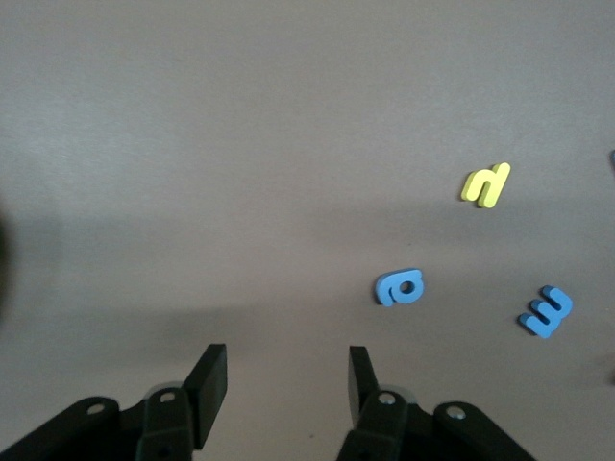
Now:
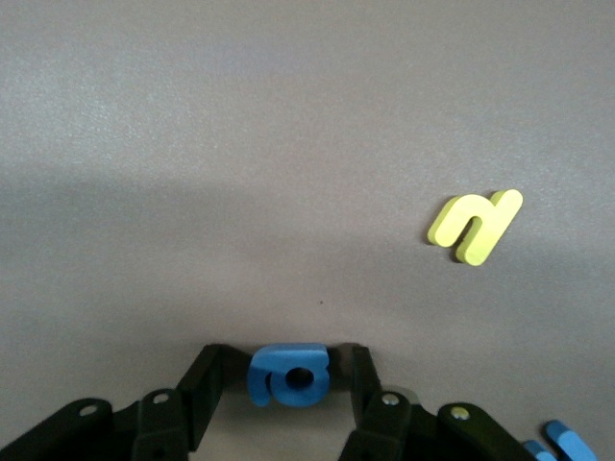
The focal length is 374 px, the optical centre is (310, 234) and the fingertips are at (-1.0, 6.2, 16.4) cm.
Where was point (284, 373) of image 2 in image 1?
[398, 286]
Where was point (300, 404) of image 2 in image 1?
[410, 301]
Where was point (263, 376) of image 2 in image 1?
[387, 290]
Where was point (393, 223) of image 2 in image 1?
[441, 192]
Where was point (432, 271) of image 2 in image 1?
[467, 215]
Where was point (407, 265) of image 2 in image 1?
[453, 214]
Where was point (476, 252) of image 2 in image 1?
[489, 200]
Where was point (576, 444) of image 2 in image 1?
[559, 294]
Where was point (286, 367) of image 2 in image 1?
[399, 282]
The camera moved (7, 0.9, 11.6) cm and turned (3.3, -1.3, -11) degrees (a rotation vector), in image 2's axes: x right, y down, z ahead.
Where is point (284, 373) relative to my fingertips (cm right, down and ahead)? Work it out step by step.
Same point in image 1: (398, 286)
Lens distortion: small
Corrected for the turn = (398, 286) rotated by (-3.3, 1.3, 11) degrees = (394, 325)
Parallax in x = 394 - 284 = 110 px
Pixels from centre = 394 - 310 = 84 px
Depth = (focal length * move right - pixels from centre * move ahead) / parallax = (374 * 7 - 84 * 11.6) / 110 = (2618 - 974.4) / 110 = 1643.6 / 110 = 14.9 cm
Right of the camera = (x - centre x) * depth / focal length = (284 - 310) * 14.9 / 374 = -1.0 cm
Down from the camera = (y - centre y) * depth / focal length = (373 - 234) * 14.9 / 374 = 5.5 cm
Offset = (right, down, depth) - fingertips = (-1.0, 5.5, 14.9) - (-1.0, 6.2, 16.4) = (0.0, -0.7, -1.5) cm
Between the fingers? yes
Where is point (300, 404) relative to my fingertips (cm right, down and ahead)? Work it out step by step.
Same point in image 1: (410, 301)
Lens distortion: small
Corrected for the turn = (410, 301) rotated by (-3.3, 1.3, 11) degrees = (403, 343)
Parallax in x = 403 - 300 = 103 px
Pixels from centre = 403 - 310 = 93 px
Depth = (focal length * move right - pixels from centre * move ahead) / parallax = (374 * 7 - 93 * 11.6) / 103 = (2618 - 1078.8) / 103 = 1539.2 / 103 = 14.9 cm
Right of the camera = (x - centre x) * depth / focal length = (300 - 310) * 14.9 / 374 = -0.4 cm
Down from the camera = (y - centre y) * depth / focal length = (404 - 234) * 14.9 / 374 = 6.8 cm
Offset = (right, down, depth) - fingertips = (-0.4, 6.8, 14.9) - (-1.0, 6.2, 16.4) = (0.6, 0.6, -1.5) cm
Between the fingers? yes
